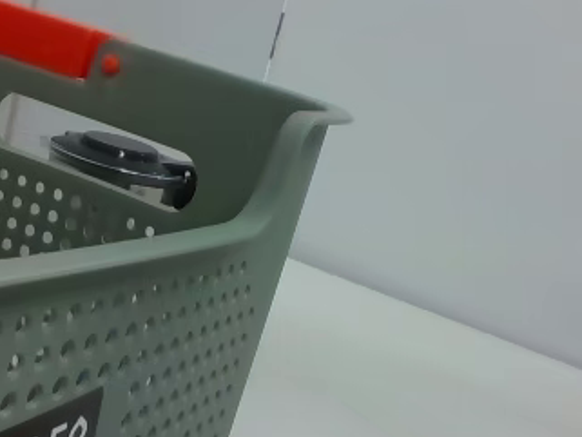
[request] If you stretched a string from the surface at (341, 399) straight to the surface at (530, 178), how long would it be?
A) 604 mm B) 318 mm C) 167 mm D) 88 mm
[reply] B) 318 mm
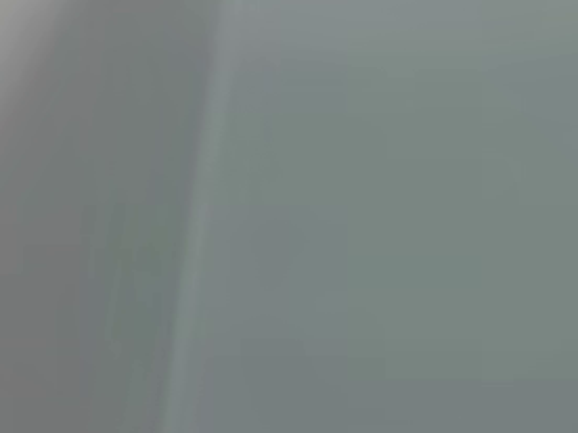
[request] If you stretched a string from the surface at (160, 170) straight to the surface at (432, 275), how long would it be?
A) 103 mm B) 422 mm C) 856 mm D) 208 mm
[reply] D) 208 mm
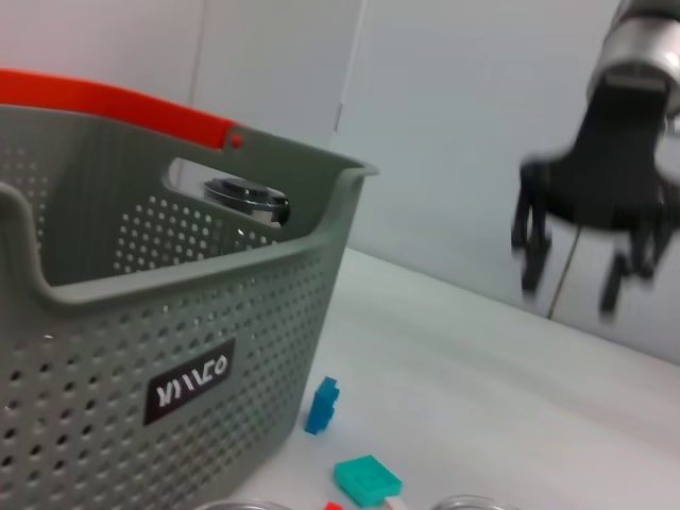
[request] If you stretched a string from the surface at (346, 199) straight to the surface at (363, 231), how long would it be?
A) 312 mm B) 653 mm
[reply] B) 653 mm
